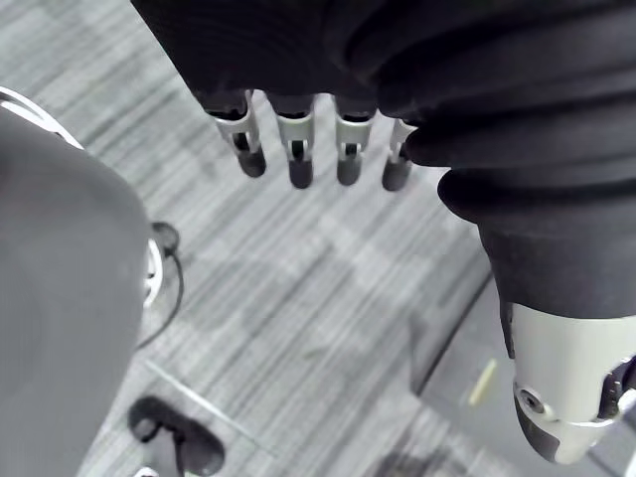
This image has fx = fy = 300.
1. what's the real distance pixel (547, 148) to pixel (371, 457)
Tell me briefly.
That's roughly 789 mm.
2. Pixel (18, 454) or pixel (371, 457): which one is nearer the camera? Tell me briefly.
The nearer one is pixel (18, 454).
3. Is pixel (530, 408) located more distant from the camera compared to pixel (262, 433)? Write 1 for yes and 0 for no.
0
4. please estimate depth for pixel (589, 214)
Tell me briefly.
Maybe 52 mm.
